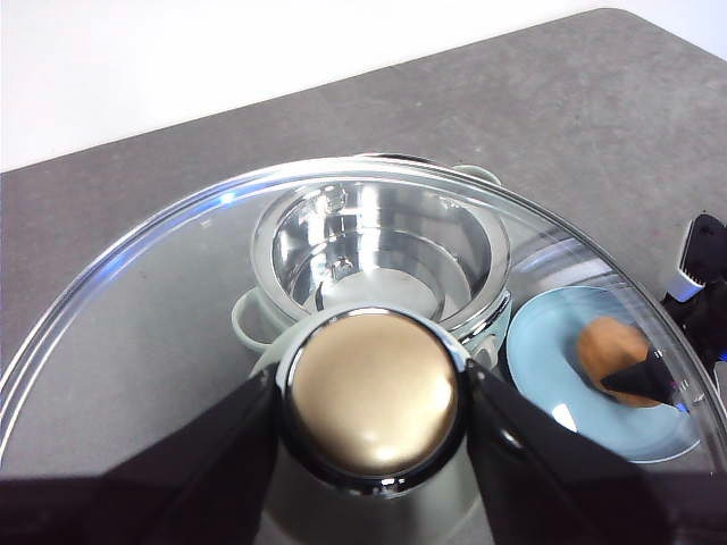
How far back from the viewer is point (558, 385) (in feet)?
1.675

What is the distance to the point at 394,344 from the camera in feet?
0.376

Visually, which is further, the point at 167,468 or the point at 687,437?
the point at 687,437

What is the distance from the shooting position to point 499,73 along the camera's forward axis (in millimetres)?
899

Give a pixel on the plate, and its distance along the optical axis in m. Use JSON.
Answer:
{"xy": [545, 341], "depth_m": 0.543}

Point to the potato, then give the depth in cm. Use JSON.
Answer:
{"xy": [608, 345], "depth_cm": 48.5}

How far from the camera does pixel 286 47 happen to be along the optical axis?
819mm

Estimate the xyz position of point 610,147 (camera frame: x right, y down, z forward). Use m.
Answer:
(0.354, -0.187, 0.769)

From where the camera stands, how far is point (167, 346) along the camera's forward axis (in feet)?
1.793

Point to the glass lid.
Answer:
(148, 305)

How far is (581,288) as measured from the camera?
58.2cm

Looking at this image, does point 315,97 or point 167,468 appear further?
point 315,97

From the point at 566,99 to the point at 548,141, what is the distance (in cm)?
12.4

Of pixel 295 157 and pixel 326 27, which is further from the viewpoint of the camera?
pixel 326 27

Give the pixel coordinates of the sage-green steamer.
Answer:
[375, 239]

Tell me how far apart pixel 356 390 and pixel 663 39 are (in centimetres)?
113.0

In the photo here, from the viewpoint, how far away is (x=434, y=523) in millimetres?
121

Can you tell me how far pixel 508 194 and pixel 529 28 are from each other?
3.131 ft

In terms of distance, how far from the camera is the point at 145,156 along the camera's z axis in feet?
2.510

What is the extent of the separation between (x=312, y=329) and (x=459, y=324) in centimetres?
30.2

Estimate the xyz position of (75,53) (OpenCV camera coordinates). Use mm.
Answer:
(-392, -290, 684)
